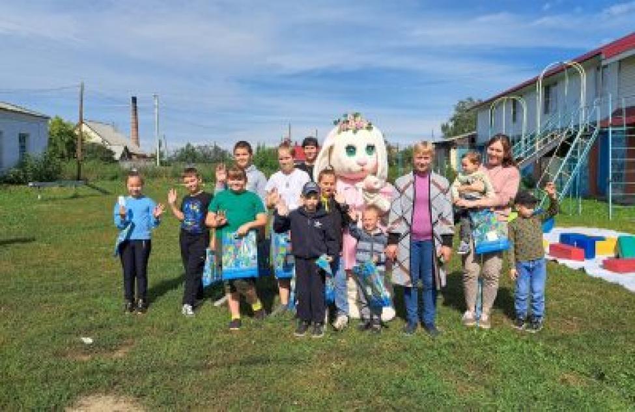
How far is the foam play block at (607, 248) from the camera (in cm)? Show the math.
Endpoints: (595, 247), (616, 247)
Physical size ≈ 33.6 cm
Apparent size = 616 − 595 = 21 px
Focal length ≈ 570 px
Distance from the camera = focal length × physical size ÷ apparent size = 570 × 33.6 ÷ 21 = 912.0 cm
